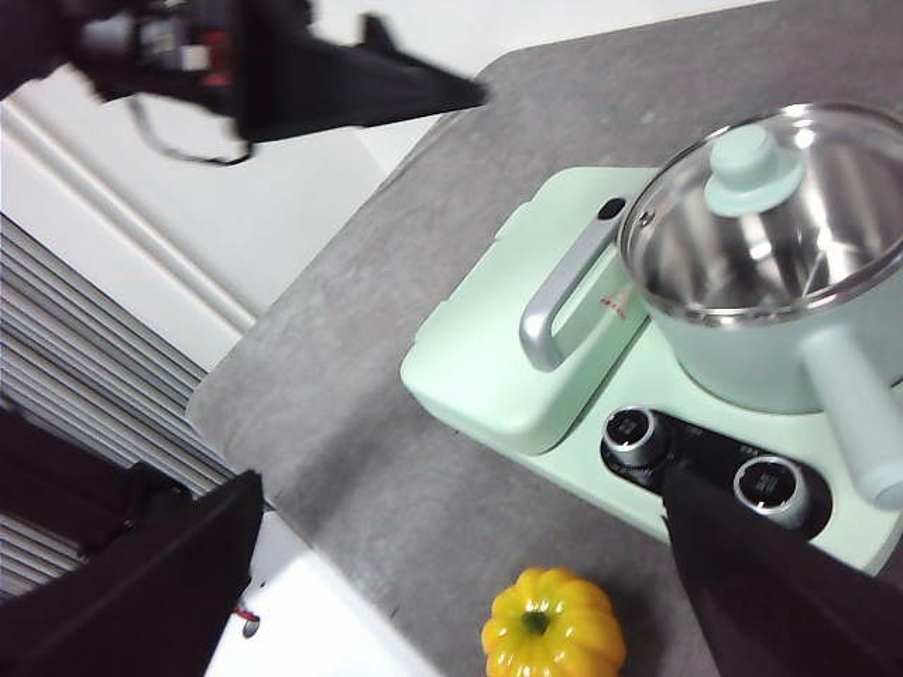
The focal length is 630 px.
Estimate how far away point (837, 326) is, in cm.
29.8
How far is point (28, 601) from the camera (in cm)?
7.7
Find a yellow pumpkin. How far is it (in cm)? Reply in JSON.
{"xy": [553, 626], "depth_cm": 35.5}
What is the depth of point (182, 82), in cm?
31.6
